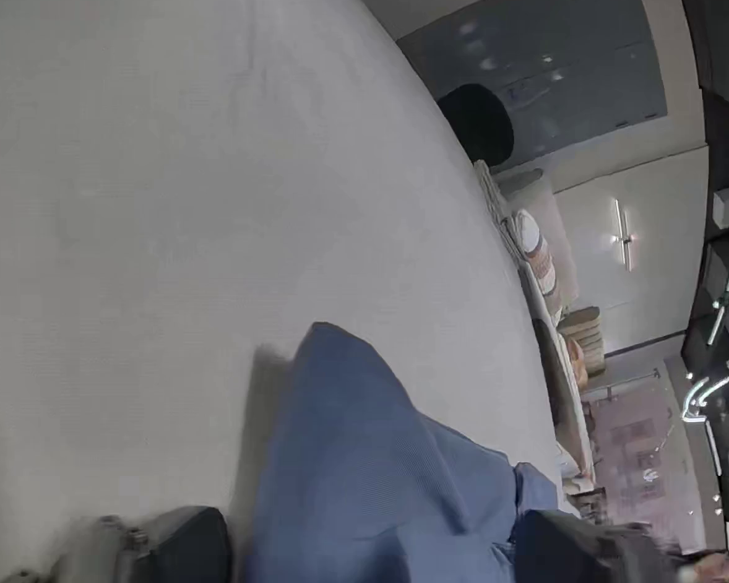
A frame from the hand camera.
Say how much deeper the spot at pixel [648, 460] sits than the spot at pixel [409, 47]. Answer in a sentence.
The front-to-back separation from the spot at pixel [409, 47] back to the spot at pixel [648, 460] is 2.21 m.
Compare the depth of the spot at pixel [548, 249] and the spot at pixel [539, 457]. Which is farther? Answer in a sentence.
Ranking the spot at pixel [548, 249] and the spot at pixel [539, 457] by depth, the farther comes out as the spot at pixel [548, 249].
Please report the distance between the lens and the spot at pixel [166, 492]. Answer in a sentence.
The camera's distance to the spot at pixel [166, 492] comes out to 0.08 m.
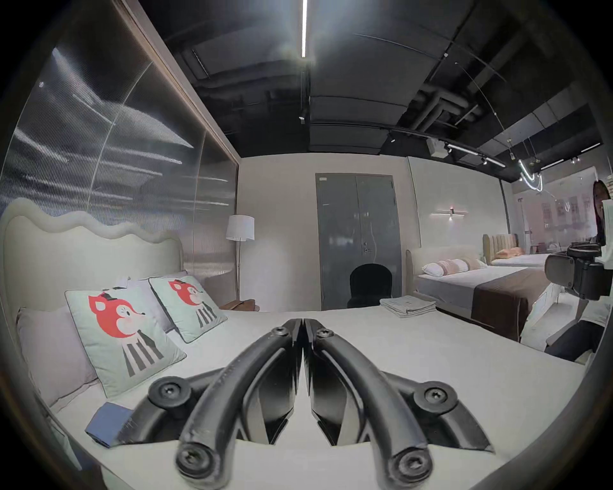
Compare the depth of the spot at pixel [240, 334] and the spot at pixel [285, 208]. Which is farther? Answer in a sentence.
Ranking the spot at pixel [240, 334] and the spot at pixel [285, 208] by depth, the farther comes out as the spot at pixel [285, 208].
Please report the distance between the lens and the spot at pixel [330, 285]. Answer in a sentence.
The camera's distance to the spot at pixel [330, 285] comes out to 2.88 m.
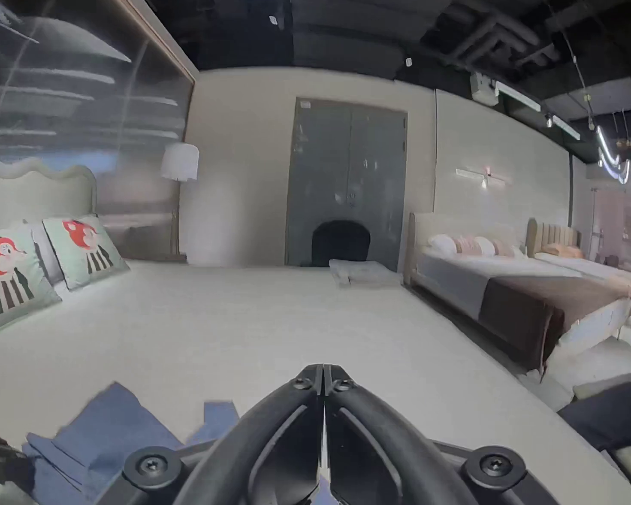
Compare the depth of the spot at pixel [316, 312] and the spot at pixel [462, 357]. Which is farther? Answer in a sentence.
Ranking the spot at pixel [316, 312] and the spot at pixel [462, 357] by depth, the farther comes out as the spot at pixel [316, 312].
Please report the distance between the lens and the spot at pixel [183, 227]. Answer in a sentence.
The camera's distance to the spot at pixel [183, 227] comes out to 2.76 m.
